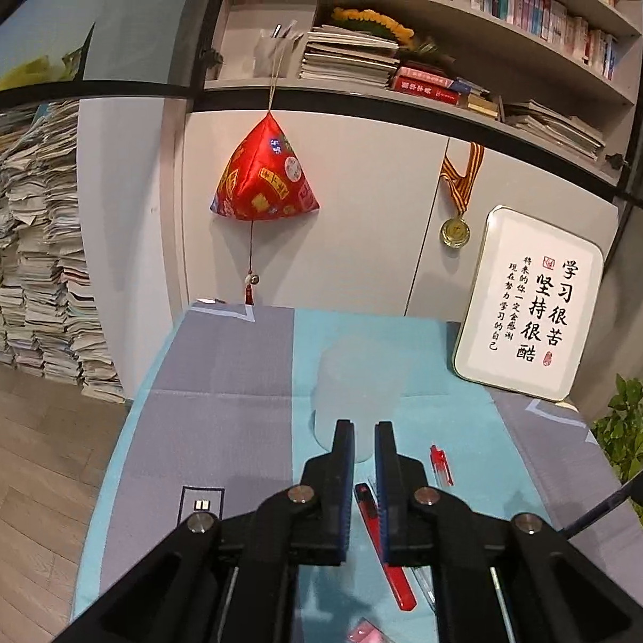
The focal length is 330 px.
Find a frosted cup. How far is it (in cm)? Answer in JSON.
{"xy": [365, 403], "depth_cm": 25.3}
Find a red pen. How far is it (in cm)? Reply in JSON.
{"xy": [398, 581], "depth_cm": 20.9}
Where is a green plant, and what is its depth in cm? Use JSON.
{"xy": [640, 429], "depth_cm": 44.0}
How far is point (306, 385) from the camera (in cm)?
37.2
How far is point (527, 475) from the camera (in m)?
0.314
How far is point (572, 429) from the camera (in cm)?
38.3
